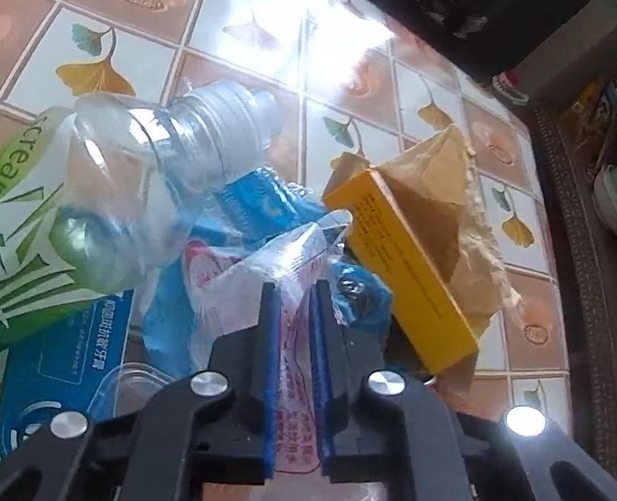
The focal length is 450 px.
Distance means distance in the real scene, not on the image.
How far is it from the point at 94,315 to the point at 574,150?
1.05 m

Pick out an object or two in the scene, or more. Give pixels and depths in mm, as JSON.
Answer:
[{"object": "blue wrapper", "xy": [70, 371], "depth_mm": 156}, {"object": "yellow box", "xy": [404, 262], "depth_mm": 235}]

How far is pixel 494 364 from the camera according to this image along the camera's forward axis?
13.17 inches

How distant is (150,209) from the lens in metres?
0.14

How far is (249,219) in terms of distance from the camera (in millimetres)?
211

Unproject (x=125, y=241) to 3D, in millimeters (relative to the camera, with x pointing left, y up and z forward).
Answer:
(58, 2, 135)

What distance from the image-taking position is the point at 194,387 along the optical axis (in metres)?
0.08

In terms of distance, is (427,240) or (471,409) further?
(471,409)

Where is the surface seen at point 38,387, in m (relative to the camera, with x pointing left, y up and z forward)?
(0.103, -0.057, 0.146)

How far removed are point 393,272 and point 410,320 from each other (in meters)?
0.03

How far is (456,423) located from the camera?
76 millimetres

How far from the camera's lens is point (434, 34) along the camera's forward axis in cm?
107.5

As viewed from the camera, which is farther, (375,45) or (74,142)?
(375,45)

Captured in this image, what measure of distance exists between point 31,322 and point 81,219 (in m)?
0.04

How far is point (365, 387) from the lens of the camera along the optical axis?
82 mm

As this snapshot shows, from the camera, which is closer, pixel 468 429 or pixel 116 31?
pixel 468 429

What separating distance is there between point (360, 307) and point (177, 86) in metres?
0.19

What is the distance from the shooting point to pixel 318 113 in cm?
33.6
